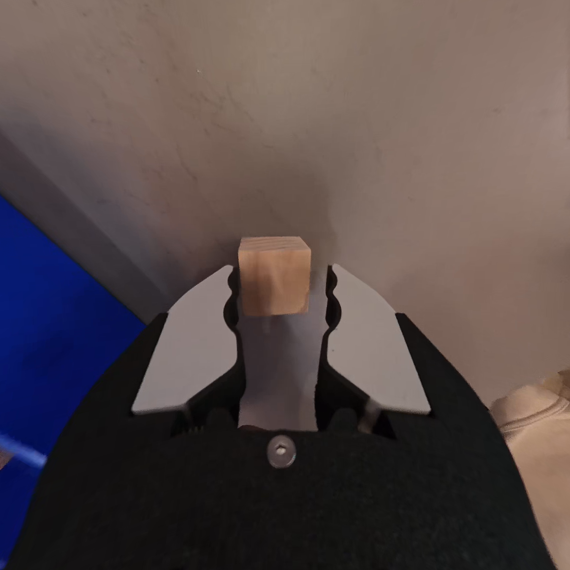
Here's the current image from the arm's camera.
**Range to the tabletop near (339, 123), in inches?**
Somewhere near 5.5 in.

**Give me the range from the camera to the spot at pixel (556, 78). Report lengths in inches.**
That's 5.6 in.

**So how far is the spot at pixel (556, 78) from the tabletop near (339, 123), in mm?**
It comes to 133 mm.

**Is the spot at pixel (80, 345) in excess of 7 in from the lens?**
No.

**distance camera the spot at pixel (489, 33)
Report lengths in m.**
Estimated at 0.131 m.

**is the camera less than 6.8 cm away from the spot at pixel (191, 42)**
No.

